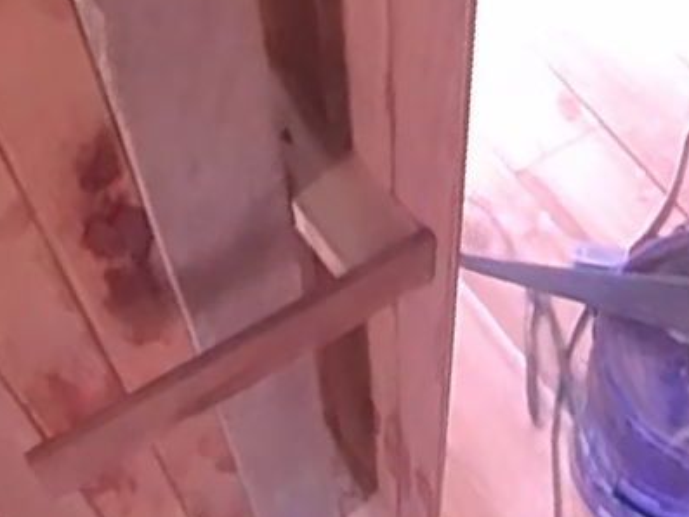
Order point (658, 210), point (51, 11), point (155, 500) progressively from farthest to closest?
point (658, 210) > point (155, 500) > point (51, 11)

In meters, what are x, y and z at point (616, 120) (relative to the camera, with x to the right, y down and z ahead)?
(0.420, -0.213, 1.844)

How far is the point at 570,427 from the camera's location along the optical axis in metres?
1.62

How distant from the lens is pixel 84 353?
0.88 meters

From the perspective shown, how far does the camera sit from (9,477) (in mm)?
946

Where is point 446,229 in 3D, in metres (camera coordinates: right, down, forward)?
(0.070, -0.019, 0.820)

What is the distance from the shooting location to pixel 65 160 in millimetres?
709

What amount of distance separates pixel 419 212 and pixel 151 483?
16.68 inches

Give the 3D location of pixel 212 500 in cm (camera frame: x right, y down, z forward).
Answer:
(-12.8, 23.7, 120.6)

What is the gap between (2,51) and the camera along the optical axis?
620 mm

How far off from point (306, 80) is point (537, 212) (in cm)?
96.2

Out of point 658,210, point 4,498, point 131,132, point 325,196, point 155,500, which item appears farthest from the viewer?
point 658,210

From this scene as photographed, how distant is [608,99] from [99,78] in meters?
1.31

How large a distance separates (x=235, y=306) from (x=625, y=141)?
108.5 cm

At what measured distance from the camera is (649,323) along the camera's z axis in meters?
1.32

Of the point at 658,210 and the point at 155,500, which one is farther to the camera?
the point at 658,210

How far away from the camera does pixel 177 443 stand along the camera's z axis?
1083 mm

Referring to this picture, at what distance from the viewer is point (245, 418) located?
44.86 inches

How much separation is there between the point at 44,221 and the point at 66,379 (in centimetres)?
18.6

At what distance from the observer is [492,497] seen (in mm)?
1576

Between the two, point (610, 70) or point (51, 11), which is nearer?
point (51, 11)

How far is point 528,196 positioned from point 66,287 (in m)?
1.08

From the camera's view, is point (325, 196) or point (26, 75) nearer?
point (26, 75)
